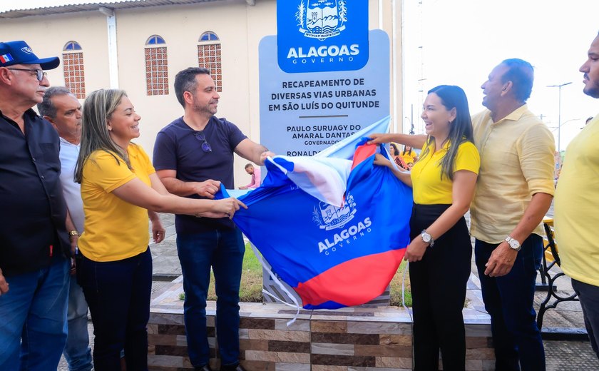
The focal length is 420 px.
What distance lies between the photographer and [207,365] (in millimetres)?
2834

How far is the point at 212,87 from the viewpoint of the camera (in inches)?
114

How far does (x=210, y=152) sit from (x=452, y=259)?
165cm

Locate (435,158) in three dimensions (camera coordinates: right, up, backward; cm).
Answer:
(76, 15, -232)

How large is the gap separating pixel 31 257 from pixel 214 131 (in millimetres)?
1359

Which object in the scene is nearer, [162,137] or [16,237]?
[16,237]

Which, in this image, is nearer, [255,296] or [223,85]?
[255,296]

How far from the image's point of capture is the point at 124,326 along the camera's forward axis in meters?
2.23

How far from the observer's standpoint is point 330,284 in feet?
8.54

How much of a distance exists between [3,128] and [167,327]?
1.72 meters

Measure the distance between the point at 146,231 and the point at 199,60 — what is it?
1278 cm

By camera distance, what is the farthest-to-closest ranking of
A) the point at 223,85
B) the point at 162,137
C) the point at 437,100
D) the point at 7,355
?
the point at 223,85
the point at 162,137
the point at 437,100
the point at 7,355

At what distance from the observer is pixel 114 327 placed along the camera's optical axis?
218cm

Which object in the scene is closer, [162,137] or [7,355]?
[7,355]

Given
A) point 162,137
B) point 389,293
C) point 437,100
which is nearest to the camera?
point 437,100

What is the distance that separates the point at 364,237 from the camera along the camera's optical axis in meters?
2.64

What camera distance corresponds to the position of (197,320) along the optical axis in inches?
109

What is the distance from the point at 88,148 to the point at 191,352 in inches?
59.4

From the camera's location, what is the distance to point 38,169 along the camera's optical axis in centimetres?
195

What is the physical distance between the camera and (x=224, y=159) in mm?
2865

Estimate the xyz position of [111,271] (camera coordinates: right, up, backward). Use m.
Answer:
(-0.96, -0.44, -2.14)

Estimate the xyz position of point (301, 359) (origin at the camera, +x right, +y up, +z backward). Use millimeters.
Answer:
(12, -1199, -2871)

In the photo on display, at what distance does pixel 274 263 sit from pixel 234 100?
1193 cm
